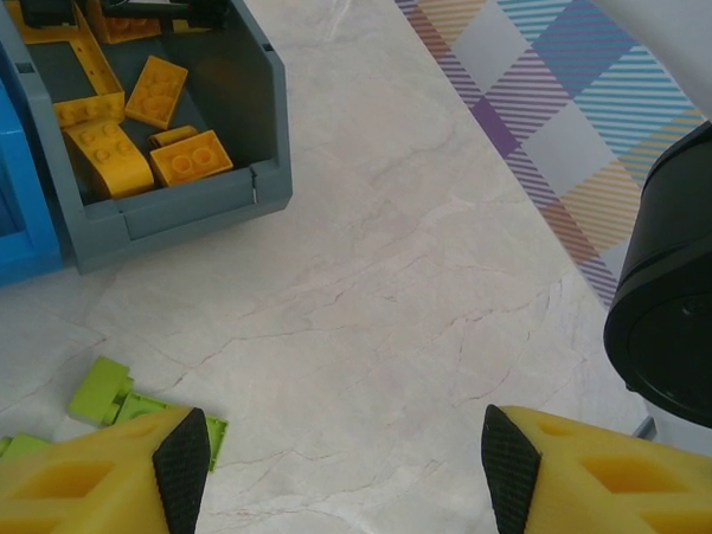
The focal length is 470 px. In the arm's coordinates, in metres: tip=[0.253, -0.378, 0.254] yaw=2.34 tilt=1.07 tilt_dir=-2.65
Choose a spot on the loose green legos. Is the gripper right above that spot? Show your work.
Loose green legos: at (97, 391)
Going straight down, the gripper lands at: (170, 502)
Gap right in the picture ≈ -0.052 m
Gap up in the picture ≈ 0.051 m
Picture right, in the arm's axes = (cos(yaw), sin(yaw)) = (cos(2.34), sin(2.34)) = (-0.696, 0.718)
Picture up, in the arm's axes = (-sin(yaw), cos(yaw)) = (-0.718, -0.696)
Move = gap right × picture right + gap up × picture up = -0.052 × (-0.696, 0.718) + 0.051 × (-0.718, -0.696) = (0.000, -0.073) m
Target = tip + move = (0.253, -0.378) + (0.000, -0.073) = (0.253, -0.451) m
Length of the move = √(0.000² + (-0.073)²) = 0.073 m
Lined up (within 0.02 m)? 0.073 ≥ 0.02, so no
